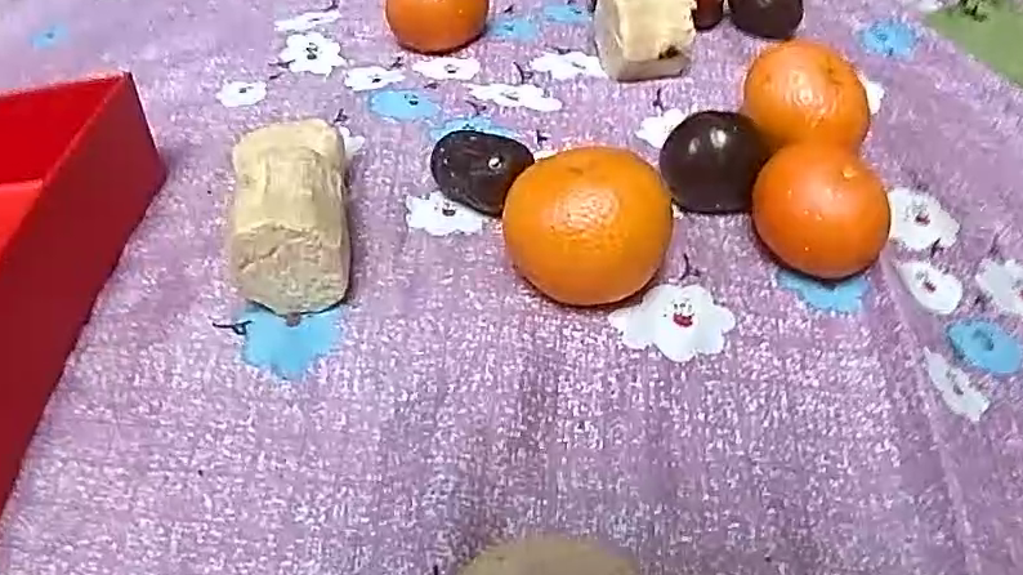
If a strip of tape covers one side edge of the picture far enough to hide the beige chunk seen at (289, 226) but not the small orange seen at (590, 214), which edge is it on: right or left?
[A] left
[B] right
[A] left
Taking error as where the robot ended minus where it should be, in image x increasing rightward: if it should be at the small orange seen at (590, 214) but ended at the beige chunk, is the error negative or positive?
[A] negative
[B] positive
[A] negative
